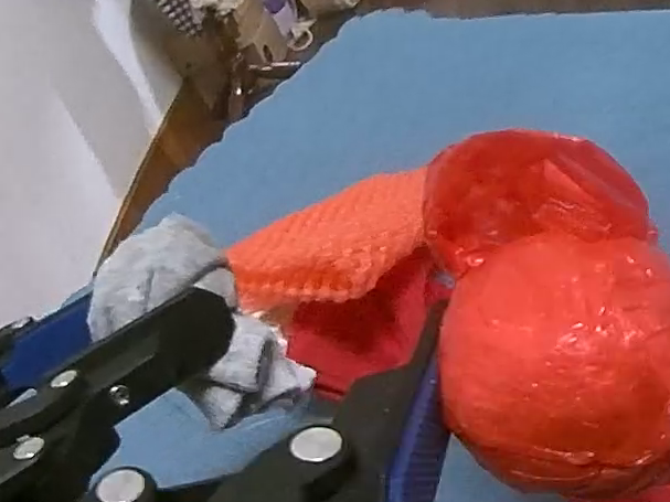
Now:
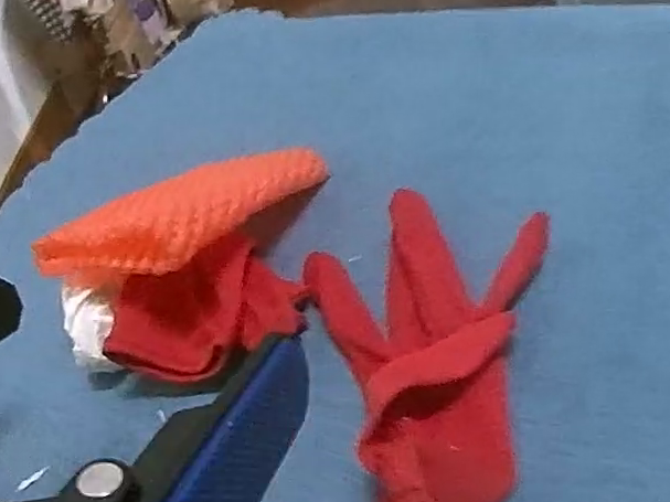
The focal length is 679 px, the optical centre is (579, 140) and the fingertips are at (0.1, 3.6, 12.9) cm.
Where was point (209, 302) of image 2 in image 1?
[388, 325]
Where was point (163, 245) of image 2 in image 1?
[346, 274]
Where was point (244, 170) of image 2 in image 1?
[417, 189]
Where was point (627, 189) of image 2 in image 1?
out of view
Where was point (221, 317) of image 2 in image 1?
[403, 340]
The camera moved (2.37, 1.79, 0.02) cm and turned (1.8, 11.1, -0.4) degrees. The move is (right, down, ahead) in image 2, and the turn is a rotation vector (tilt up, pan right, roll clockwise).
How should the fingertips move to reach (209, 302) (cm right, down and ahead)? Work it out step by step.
In image 1: (388, 325)
Lens distortion: too large to triangulate
Depth by eye ≈ 24.7 cm
Right of the camera ≈ -15.5 cm
Down from the camera ≈ 6.8 cm
Offset = (right, down, depth) - fingertips = (-15.5, 6.8, 24.7) - (0.1, 3.6, 12.9) = (-15.6, 3.2, 11.8) cm
Between the fingers? no
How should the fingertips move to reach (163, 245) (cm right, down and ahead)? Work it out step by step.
In image 1: (346, 274)
Lens distortion: too large to triangulate
Depth by eye ≈ 21.7 cm
Right of the camera ≈ -15.5 cm
Down from the camera ≈ 3.9 cm
Offset = (right, down, depth) - fingertips = (-15.5, 3.9, 21.7) - (0.1, 3.6, 12.9) = (-15.6, 0.3, 8.8) cm
Between the fingers? no
